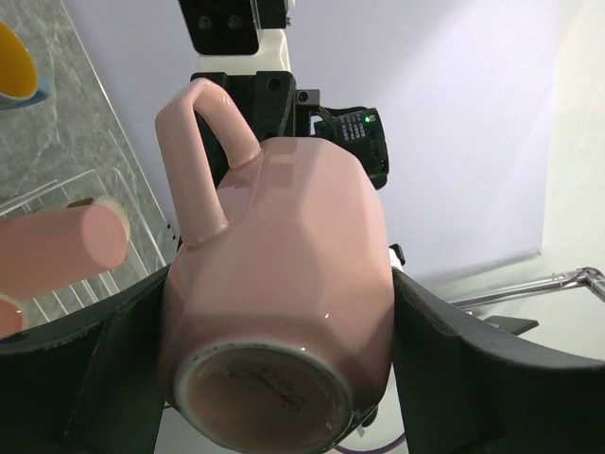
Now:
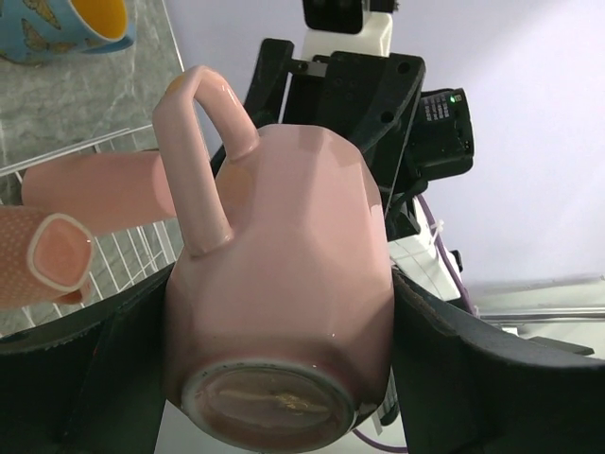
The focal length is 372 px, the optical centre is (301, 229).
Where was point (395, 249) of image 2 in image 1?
hidden
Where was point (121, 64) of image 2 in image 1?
[41, 114]
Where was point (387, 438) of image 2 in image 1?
[371, 439]
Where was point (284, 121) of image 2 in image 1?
hidden
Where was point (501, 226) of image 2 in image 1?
[443, 219]
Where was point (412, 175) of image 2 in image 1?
hidden
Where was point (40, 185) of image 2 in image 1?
out of view
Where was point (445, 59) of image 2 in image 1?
[366, 71]
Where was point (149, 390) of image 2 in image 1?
on the gripper
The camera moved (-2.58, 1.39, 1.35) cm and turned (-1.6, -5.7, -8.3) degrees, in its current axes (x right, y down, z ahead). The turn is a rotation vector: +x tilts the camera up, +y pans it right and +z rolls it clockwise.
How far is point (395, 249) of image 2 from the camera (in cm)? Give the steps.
In image 1: hidden, so can't triangulate
Depth by eye: about 40.2 cm
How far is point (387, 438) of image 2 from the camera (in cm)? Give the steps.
In image 1: (371, 439)
Lens distortion: small
Corrected for the turn = (371, 439) rotated by (1.6, 5.7, 8.3) degrees = (378, 440)
Parallax in x = 378 - 387 = -9 px, too small to triangulate
Depth by eye: about 109.0 cm
